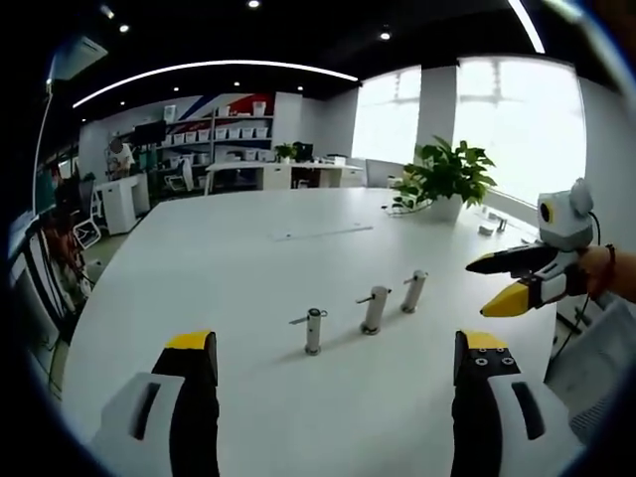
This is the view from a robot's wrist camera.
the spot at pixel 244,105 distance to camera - 4.26 metres
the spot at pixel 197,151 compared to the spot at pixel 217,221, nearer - the spot at pixel 217,221
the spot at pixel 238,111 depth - 4.25 metres
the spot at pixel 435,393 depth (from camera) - 0.16 metres
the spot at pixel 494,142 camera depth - 1.66 metres
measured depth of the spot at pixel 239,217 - 0.62 metres
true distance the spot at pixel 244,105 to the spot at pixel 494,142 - 5.40 metres
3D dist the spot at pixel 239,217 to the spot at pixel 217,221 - 0.08 metres
